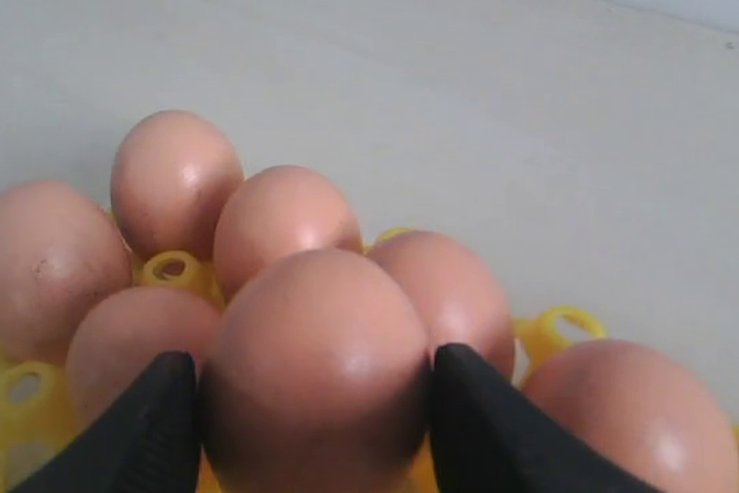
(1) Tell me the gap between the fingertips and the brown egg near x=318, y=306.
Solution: roughly 2.3 centimeters
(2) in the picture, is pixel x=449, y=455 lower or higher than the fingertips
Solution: lower
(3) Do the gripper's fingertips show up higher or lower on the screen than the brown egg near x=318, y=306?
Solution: lower
